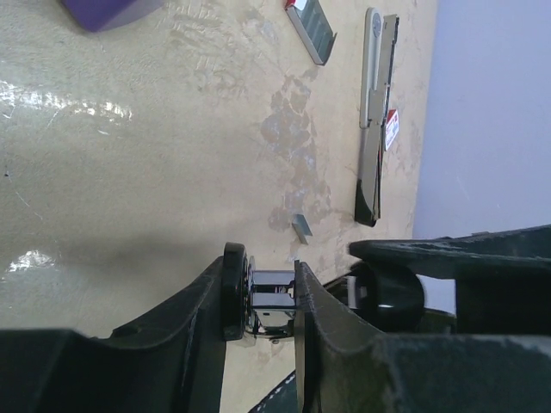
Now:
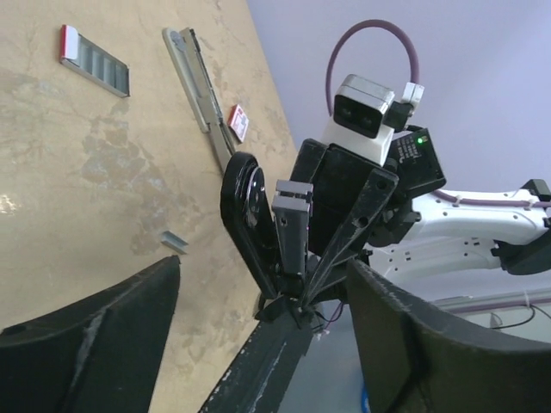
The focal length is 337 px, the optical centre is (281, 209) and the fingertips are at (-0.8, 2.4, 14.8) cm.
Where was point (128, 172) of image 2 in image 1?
[294, 142]
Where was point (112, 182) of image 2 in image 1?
[279, 147]
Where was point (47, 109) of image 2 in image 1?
[260, 52]
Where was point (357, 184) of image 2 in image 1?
out of view
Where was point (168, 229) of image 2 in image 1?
[301, 212]
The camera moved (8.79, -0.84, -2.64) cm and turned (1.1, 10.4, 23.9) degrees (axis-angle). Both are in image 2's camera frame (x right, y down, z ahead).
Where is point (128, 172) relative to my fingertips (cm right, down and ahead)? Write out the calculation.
In image 1: (294, 142)
Lens distortion: small
With the camera's turn undone = (294, 142) rotated by (-1.1, -10.4, -23.9) degrees = (207, 161)
Shift in x = 207 − 128 = 79 px
Pixels from centre = 207 − 281 = -74 px
Depth = (focal length × move right − pixels from centre × move ahead) / shift = (337 × 8.79 − (-74) × (-2.64)) / 79 = (2962.23 − 195.36) / 79 = 2766.87 / 79 = 35.0 cm
Right of the camera = (x − centre x) × depth / focal length = (128 − 281) × 35.0 / 337 = -15.9 cm
Down from the camera = (y − centre y) × depth / focal length = (172 − 209) × 35.0 / 337 = -3.8 cm
From the fingertips = (right, down, depth) − fingertips = (-15.9, -3.8, 35.0) − (-0.8, 2.4, 14.8) = (-15.1, -6.2, 20.2) cm
Between the fingers? no
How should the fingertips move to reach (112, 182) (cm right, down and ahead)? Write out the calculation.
In image 1: (279, 147)
Lens distortion: small
With the camera's turn undone = (279, 147) rotated by (-1.1, -10.4, -23.9) degrees = (195, 171)
Shift in x = 195 − 112 = 83 px
Pixels from centre = 195 − 281 = -86 px
Depth = (focal length × move right − pixels from centre × move ahead) / shift = (337 × 8.79 − (-86) × (-2.64)) / 83 = (2962.23 − 227.04) / 83 = 2735.19 / 83 = 33.0 cm
Right of the camera = (x − centre x) × depth / focal length = (112 − 281) × 33.0 / 337 = -16.5 cm
Down from the camera = (y − centre y) × depth / focal length = (182 − 209) × 33.0 / 337 = -2.6 cm
From the fingertips = (right, down, depth) − fingertips = (-16.5, -2.6, 33.0) − (-0.8, 2.4, 14.8) = (-15.7, -5.0, 18.2) cm
Between the fingers? no
